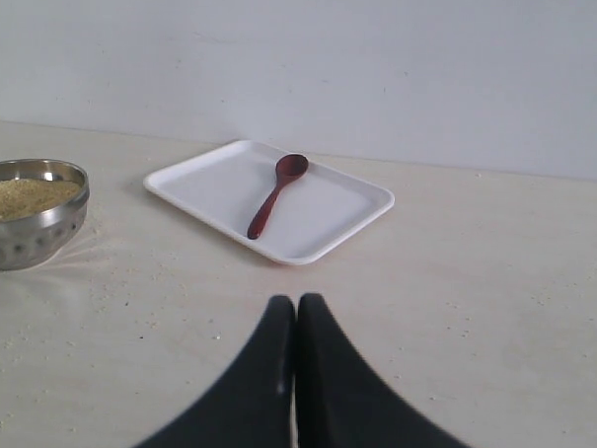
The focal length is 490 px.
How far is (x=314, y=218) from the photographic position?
1.758 feet

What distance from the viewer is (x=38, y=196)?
48.6cm

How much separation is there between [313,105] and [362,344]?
36.8 cm

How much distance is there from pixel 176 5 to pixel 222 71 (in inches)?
3.82

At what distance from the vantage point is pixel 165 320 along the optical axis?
0.400 meters

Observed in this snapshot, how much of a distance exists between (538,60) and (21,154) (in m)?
0.667

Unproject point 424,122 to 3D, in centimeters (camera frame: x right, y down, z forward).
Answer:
(16.5, -13.2, 63.1)

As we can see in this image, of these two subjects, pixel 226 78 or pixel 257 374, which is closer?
pixel 257 374

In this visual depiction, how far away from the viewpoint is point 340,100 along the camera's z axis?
63.6cm

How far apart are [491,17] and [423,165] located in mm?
201

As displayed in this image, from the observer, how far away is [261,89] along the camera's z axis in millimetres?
649

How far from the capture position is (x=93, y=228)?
0.512m

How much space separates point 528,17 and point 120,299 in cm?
51.5

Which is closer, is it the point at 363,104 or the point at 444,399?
the point at 444,399

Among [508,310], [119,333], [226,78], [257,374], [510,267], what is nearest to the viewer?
[257,374]

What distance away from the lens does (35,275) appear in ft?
1.456

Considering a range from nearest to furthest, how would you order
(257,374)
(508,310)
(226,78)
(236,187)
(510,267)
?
1. (257,374)
2. (508,310)
3. (510,267)
4. (236,187)
5. (226,78)

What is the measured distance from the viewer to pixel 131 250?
0.480 metres

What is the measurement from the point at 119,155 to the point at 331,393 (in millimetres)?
654

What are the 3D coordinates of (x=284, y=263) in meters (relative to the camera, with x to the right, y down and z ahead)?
(-0.013, 0.038, 0.461)

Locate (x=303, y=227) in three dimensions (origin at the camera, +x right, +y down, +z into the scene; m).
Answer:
(0.005, 0.004, 0.520)

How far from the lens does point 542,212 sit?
22.22 inches

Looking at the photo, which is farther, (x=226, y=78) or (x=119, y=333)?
(x=226, y=78)
